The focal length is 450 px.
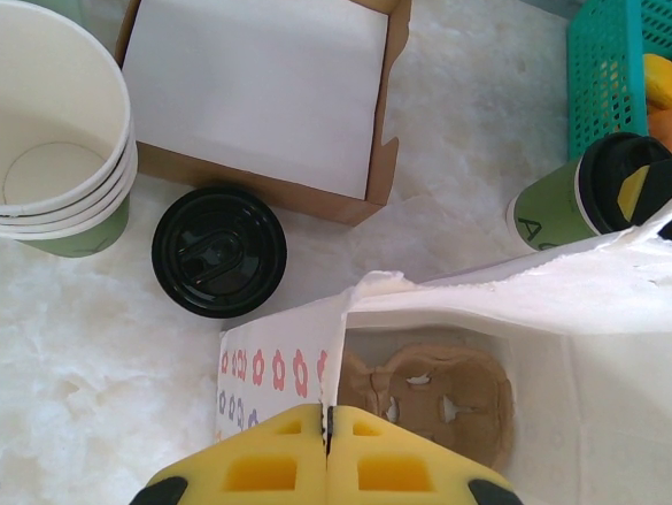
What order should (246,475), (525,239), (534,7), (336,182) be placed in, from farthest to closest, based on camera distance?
(534,7) → (525,239) → (336,182) → (246,475)

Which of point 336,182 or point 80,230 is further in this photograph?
point 336,182

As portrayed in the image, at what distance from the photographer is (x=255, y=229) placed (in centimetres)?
32.1

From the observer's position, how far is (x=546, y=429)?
28.3 centimetres

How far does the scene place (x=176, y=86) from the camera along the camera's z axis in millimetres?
338

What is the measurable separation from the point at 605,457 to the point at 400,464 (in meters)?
0.24

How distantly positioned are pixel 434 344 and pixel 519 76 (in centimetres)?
33.0

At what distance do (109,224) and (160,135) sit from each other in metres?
0.10

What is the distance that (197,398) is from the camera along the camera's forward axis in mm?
313

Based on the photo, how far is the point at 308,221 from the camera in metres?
0.37

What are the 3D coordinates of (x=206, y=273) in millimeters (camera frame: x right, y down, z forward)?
(-90, 14, 312)

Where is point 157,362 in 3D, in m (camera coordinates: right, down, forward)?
(-0.124, 0.077, 0.309)

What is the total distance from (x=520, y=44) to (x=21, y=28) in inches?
18.56

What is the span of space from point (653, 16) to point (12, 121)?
62.8 centimetres

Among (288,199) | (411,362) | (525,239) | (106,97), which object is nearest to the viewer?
(106,97)

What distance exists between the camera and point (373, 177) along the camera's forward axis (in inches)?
14.52

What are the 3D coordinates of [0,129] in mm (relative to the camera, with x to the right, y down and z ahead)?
(-175, -64, 231)

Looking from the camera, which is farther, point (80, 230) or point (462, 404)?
point (462, 404)

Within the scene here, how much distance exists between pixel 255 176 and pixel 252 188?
0.02m

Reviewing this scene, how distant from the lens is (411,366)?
0.31 meters

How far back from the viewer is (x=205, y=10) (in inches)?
14.15

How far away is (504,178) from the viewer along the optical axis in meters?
0.45

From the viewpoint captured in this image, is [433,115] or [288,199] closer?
[288,199]
